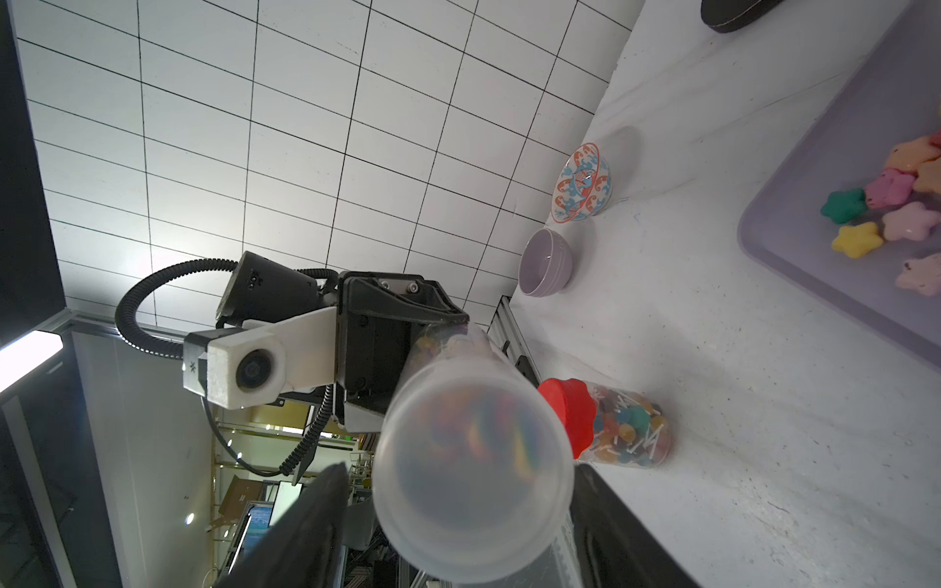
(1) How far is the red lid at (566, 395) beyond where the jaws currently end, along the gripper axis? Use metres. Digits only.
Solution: 0.179
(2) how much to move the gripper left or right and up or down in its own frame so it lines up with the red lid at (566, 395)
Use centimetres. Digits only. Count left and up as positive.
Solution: -10.3, -13.3
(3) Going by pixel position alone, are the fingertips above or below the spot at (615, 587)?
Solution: above
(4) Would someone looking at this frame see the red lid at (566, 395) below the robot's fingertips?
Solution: no
